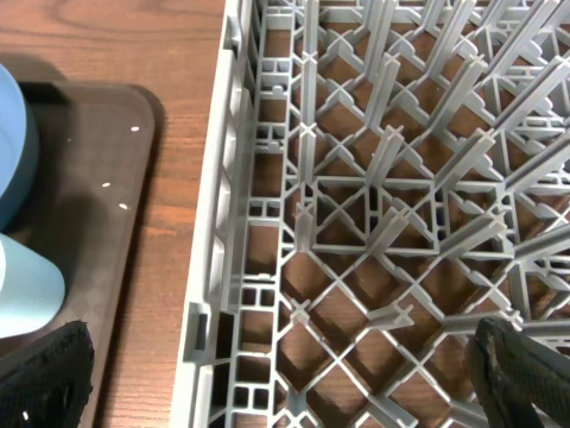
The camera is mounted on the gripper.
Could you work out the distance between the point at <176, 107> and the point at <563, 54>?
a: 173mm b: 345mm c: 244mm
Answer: b: 345mm
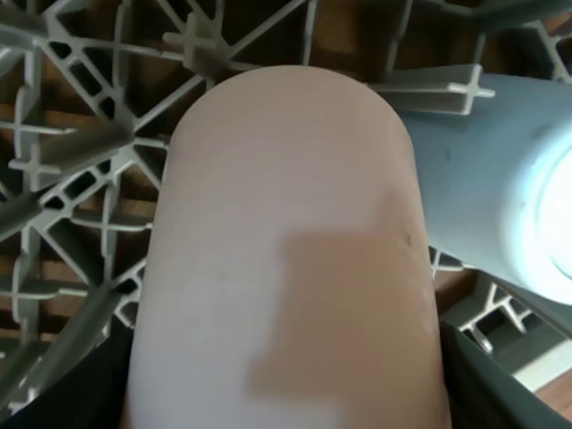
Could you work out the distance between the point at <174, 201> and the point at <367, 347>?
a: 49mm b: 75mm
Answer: a: 49mm
